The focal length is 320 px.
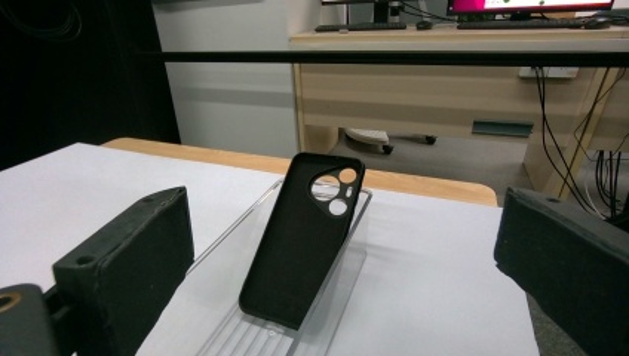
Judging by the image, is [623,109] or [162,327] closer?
[162,327]

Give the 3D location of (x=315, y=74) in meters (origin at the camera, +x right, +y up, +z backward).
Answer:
(0.008, 0.476, -1.495)

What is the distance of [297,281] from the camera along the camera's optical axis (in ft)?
0.905

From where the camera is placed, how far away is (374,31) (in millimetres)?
1428

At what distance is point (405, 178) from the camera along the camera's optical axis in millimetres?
520

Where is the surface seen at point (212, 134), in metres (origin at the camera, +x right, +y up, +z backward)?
(-0.585, 0.252, -1.874)

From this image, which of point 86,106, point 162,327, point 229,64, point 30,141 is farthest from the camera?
point 229,64

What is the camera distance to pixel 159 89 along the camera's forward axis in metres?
1.537

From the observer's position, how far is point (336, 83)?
1.481 metres

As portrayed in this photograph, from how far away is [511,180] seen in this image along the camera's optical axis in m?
1.695

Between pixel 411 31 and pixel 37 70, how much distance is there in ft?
4.801

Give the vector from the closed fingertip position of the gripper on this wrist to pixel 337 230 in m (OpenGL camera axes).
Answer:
(0.013, -0.042, -0.180)

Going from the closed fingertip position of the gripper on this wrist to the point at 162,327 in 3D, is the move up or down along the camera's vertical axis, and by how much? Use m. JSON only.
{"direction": "down", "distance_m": 0.092}

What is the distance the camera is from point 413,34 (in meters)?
1.290

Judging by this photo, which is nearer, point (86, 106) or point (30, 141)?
point (30, 141)

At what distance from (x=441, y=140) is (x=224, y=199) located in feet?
6.702

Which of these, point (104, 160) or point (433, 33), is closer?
point (104, 160)

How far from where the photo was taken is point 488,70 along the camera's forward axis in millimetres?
1228

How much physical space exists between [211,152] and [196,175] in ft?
0.492

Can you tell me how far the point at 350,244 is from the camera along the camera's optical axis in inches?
10.03

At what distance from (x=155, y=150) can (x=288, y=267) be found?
1.741 ft

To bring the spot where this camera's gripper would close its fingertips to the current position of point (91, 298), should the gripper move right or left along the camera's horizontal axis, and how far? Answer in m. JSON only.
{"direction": "left", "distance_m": 0.048}

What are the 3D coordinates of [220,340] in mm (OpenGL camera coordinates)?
(-74, -130, -255)

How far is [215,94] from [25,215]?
4.541 feet

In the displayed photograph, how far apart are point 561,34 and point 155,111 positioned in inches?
66.92

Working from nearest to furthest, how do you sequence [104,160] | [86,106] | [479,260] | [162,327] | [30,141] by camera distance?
[162,327], [479,260], [104,160], [30,141], [86,106]

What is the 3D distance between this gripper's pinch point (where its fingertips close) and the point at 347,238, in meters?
0.145
